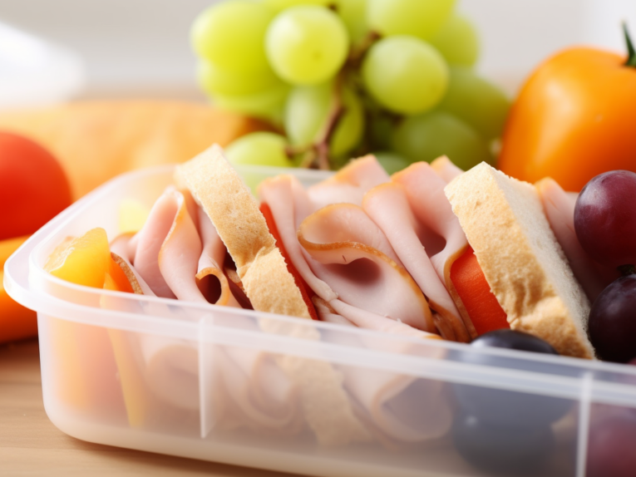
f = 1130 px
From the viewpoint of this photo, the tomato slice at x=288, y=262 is 29.8 cm away.
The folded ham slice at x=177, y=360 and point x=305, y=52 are 18.2 cm apart.
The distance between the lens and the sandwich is 30.0 cm.
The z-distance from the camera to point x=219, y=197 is 29.3 cm.
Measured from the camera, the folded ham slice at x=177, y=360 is 27.7 cm away.
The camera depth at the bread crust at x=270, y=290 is 28.1 cm.
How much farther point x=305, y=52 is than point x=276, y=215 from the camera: 11.4 cm.
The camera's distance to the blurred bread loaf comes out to 50.6 cm.
